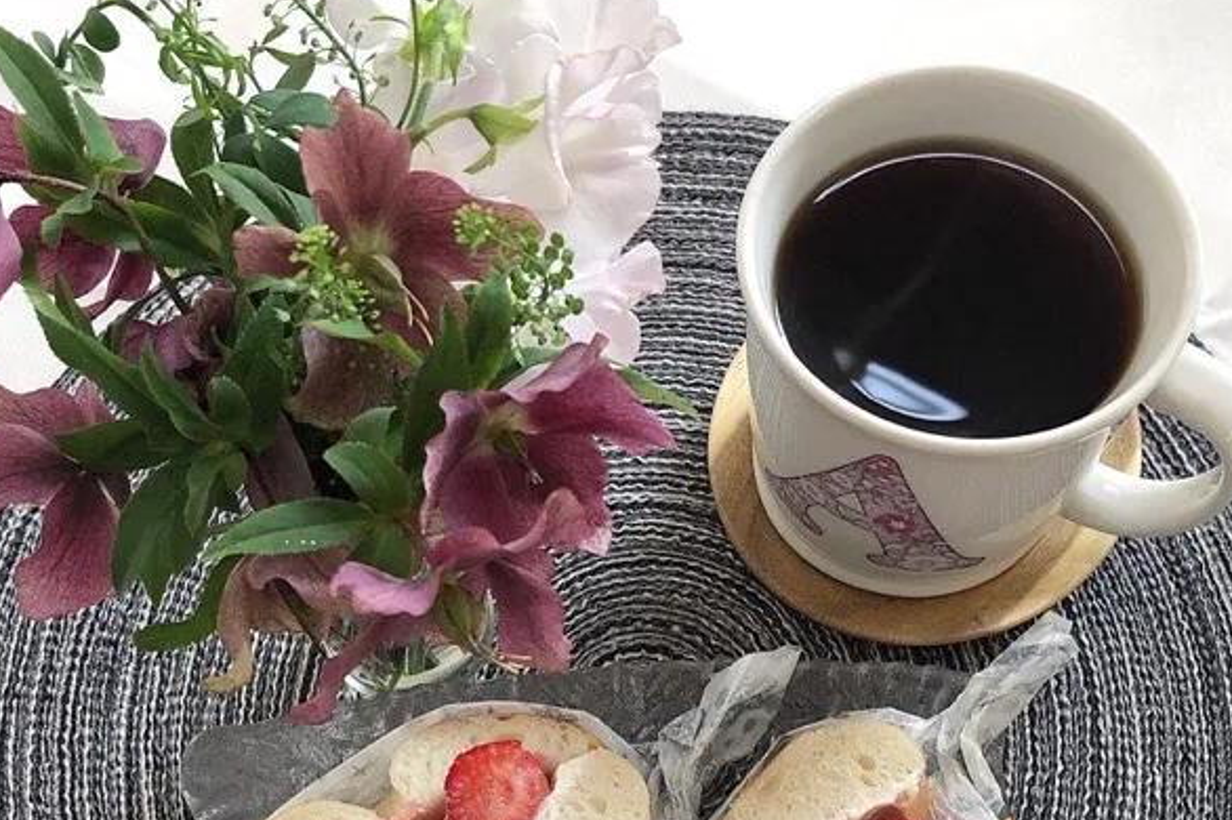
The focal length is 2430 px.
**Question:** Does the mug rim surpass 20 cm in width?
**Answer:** No.

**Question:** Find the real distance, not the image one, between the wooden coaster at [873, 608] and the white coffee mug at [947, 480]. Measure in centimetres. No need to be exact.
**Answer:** 8 cm.

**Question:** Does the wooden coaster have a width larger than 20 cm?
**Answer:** No.

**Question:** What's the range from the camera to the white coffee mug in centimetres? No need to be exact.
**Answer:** 49 cm.

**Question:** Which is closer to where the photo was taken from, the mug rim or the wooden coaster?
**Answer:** The mug rim.

